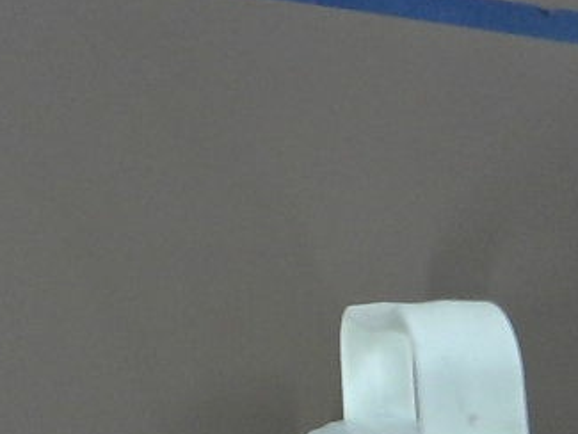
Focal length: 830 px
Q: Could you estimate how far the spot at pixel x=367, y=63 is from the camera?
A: 253 millimeters
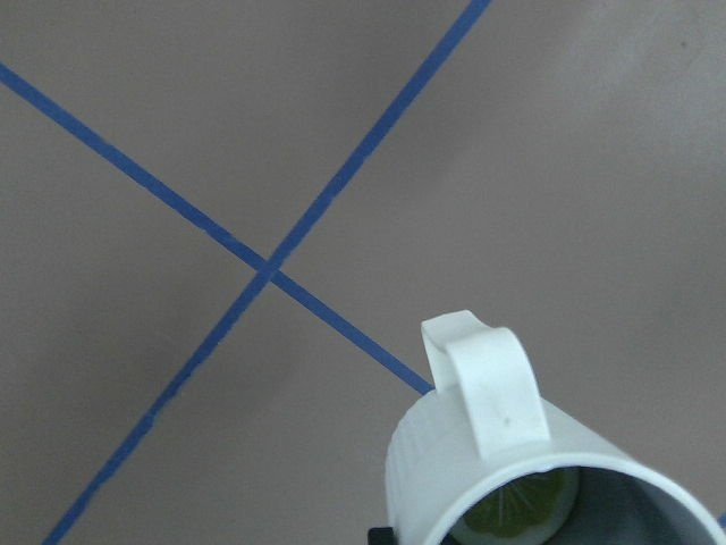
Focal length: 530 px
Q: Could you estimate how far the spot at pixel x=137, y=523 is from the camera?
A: 395 millimeters
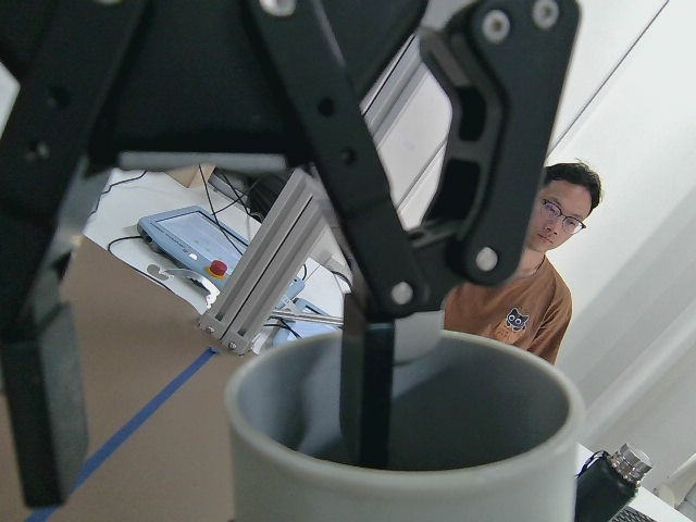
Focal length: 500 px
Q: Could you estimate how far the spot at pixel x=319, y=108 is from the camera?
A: 95 millimeters
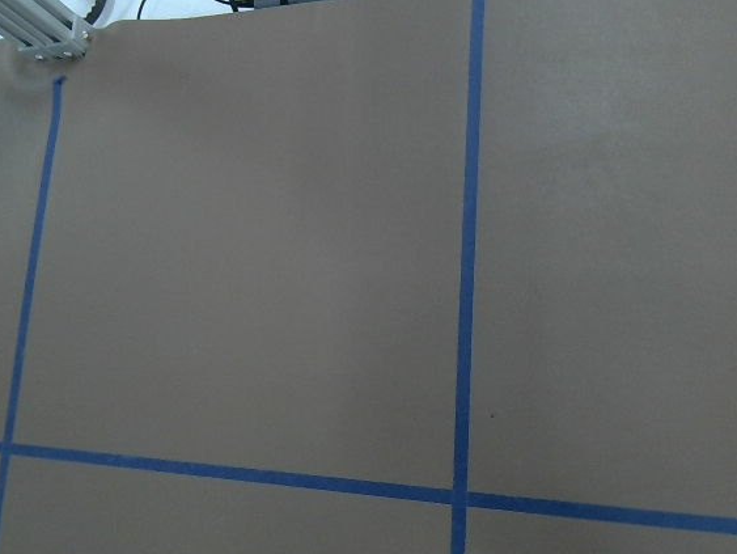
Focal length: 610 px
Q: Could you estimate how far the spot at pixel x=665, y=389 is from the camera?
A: 404 millimeters
